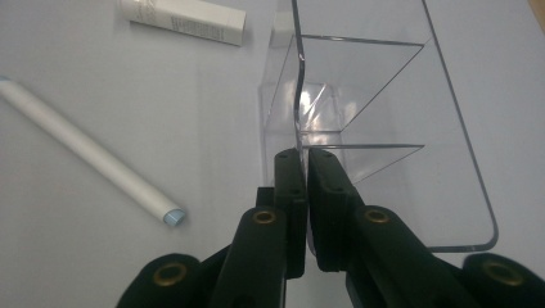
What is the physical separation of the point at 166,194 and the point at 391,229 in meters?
0.146

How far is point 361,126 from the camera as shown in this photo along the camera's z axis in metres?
0.214

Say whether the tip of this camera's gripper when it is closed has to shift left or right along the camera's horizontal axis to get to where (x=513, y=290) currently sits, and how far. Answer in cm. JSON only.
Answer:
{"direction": "right", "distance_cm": 3.3}

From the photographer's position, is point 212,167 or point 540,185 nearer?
point 212,167

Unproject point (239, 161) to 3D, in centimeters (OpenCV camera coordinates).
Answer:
(-2.2, 0.5, 19.0)

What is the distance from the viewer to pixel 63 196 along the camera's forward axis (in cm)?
16.6

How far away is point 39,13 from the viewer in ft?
0.672

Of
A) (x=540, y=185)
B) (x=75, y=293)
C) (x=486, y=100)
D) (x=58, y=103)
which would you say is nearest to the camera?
(x=75, y=293)

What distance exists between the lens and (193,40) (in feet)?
0.711

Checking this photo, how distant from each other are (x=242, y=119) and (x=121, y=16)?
0.127 metres

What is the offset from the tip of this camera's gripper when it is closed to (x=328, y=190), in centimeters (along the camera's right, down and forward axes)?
(0.6, 0.3, -3.9)

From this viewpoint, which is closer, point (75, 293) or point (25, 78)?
point (75, 293)

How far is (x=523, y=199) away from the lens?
21.4 cm

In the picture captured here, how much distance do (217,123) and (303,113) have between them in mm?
64

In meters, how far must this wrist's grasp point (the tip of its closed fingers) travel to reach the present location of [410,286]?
0.068

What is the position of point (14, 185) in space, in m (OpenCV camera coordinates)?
(-0.152, 0.019, 0.164)

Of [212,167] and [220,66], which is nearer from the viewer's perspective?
[212,167]

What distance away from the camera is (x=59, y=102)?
185mm

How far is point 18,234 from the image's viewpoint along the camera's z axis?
156mm

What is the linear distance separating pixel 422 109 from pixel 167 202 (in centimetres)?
20.6

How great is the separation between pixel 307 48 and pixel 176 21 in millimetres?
103

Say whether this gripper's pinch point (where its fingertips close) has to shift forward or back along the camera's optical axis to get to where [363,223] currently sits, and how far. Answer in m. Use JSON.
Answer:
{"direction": "back", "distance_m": 0.047}

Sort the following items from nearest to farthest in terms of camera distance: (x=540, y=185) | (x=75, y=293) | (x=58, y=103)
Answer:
1. (x=75, y=293)
2. (x=58, y=103)
3. (x=540, y=185)

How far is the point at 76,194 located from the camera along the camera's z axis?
0.549 ft

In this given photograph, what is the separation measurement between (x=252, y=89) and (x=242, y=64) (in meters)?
0.022

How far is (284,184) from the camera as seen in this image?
0.262ft

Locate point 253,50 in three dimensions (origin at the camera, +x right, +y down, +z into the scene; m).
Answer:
(-0.015, -0.082, 0.222)
